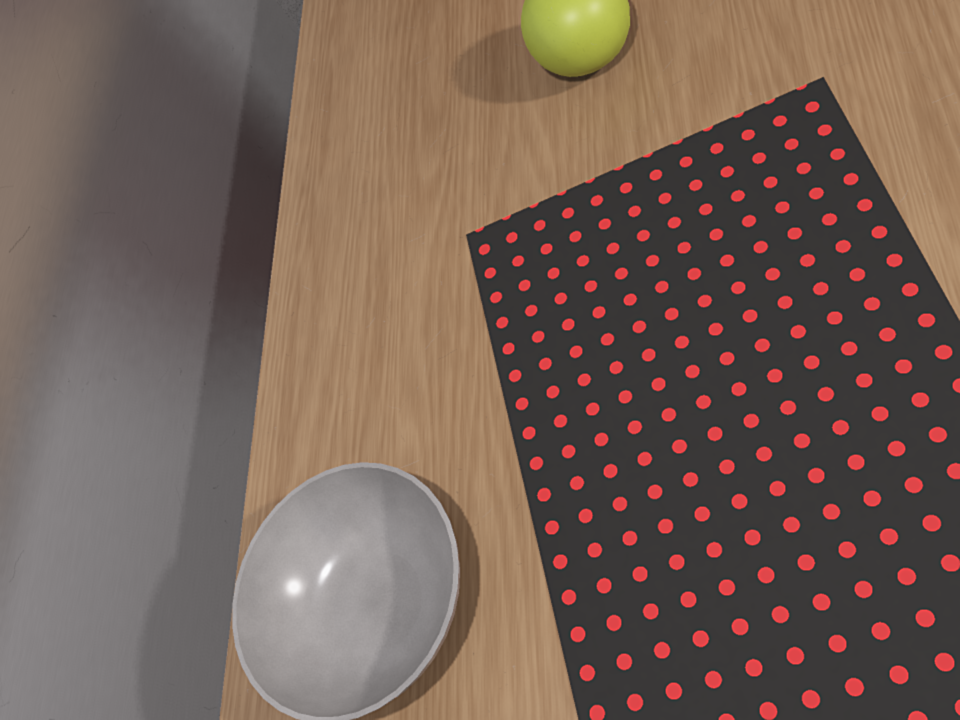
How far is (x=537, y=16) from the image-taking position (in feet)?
2.173

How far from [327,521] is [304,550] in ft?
0.076

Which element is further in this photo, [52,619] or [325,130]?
[325,130]

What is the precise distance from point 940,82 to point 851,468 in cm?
25.5

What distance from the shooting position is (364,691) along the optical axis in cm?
54.6

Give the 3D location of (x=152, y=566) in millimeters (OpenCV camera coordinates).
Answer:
(-257, 162, 755)

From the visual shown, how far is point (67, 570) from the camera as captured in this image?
677mm

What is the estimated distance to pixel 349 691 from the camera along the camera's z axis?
550 mm

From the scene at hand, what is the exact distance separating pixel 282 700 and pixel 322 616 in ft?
0.218

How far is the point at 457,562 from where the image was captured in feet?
1.721

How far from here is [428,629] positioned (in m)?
0.558

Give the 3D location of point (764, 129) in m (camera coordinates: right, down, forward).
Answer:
(0.184, -0.149, 0.623)

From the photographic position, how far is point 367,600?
58.6 cm

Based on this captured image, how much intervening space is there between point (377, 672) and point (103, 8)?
0.618m

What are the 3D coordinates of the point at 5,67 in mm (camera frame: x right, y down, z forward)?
(-353, -217, 715)

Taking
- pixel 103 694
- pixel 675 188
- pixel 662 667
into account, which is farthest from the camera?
pixel 103 694

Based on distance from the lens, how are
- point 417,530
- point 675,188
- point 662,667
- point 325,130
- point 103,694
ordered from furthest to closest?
point 325,130
point 103,694
point 675,188
point 417,530
point 662,667

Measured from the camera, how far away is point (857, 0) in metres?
0.639

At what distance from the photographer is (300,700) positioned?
54.1cm

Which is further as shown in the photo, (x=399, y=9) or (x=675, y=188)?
(x=399, y=9)

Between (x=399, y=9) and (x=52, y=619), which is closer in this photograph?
(x=52, y=619)

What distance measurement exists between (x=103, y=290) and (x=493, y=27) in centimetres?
37.6

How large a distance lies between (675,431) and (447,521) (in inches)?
5.56
